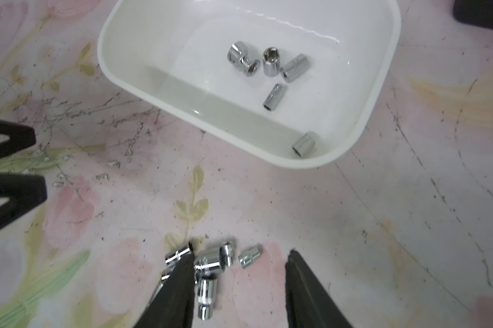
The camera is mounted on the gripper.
What's the forward offset of the small socket at x=274, y=97 from the fingertips along the tool axis? Measure in centimeters.
16.4
Looking at the image, how far left or right of the fingertips is the small socket at x=274, y=97? Measure in centimeters.
right by 3.7
